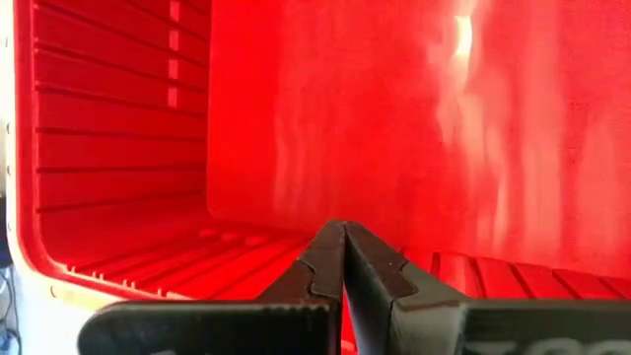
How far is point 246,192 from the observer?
0.989ft

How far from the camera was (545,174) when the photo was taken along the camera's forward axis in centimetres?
21.7

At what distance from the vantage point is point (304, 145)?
0.907 feet

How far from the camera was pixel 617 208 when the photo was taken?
0.671 ft

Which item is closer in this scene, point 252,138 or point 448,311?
point 448,311

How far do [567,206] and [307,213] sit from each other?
0.625 feet

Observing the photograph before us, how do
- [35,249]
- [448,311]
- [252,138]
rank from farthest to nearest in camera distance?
1. [252,138]
2. [35,249]
3. [448,311]

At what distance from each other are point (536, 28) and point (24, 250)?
1.202 ft

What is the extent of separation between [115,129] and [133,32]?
0.248 feet

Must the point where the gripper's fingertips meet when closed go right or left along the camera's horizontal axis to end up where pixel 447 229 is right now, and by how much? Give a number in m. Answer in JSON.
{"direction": "right", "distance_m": 0.088}

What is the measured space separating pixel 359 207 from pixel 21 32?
24.9 centimetres

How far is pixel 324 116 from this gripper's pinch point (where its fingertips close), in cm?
17.3

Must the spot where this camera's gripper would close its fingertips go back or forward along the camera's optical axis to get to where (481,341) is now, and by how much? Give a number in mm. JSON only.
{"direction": "back", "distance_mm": 73}

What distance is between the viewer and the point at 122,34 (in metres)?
0.235

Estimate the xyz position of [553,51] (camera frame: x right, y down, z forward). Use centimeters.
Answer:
(15.6, -8.5, 20.9)

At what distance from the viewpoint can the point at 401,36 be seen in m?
0.238

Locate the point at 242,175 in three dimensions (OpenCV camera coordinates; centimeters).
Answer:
(-7.1, -0.5, 30.2)

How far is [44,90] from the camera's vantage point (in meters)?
0.202

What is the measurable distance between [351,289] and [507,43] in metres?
0.217

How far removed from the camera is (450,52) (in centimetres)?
23.1

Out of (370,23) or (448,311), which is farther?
(370,23)

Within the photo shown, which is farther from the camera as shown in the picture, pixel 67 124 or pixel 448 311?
pixel 67 124

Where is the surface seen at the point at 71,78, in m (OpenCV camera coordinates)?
(-0.166, -0.069, 0.213)

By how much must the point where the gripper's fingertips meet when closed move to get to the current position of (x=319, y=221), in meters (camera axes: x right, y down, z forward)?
(-0.008, 0.016, 0.166)

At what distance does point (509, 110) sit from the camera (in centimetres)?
22.1

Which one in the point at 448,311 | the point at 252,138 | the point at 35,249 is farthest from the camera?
the point at 252,138

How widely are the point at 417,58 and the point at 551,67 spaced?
8.7 cm
